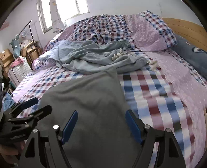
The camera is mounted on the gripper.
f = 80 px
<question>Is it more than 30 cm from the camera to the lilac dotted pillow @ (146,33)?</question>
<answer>yes</answer>
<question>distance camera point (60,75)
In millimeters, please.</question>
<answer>349 mm</answer>
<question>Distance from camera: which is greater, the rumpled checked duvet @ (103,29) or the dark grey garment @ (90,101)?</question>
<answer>the rumpled checked duvet</answer>
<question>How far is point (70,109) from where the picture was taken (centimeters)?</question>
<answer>14.7 cm</answer>
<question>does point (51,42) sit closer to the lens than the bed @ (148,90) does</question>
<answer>no</answer>
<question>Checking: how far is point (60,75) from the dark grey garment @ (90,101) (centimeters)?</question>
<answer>27.8 cm</answer>
